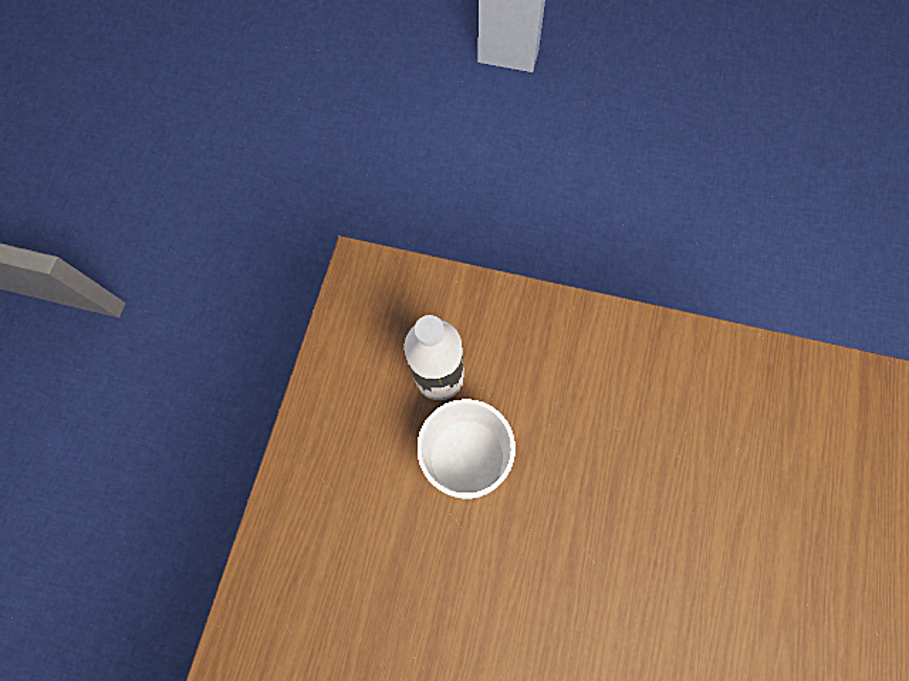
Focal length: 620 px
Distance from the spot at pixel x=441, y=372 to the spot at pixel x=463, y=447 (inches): 6 in
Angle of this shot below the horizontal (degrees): 72°
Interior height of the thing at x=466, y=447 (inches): 3 in
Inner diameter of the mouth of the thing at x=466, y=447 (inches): 4 in
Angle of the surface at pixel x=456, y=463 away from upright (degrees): 90°
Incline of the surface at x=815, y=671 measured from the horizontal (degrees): 0°
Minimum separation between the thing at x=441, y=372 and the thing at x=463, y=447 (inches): 1 in
